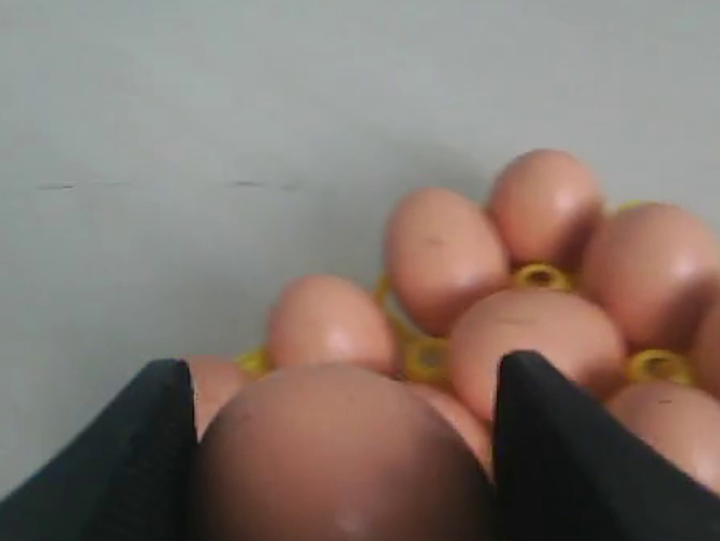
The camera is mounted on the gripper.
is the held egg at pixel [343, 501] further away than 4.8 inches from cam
no
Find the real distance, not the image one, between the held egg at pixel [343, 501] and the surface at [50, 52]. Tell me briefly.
I get 21.6 inches.
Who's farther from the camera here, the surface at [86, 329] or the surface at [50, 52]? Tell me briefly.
The surface at [50, 52], by depth.
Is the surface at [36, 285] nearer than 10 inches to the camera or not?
no
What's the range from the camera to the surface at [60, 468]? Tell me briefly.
About 3.5 inches from the camera.
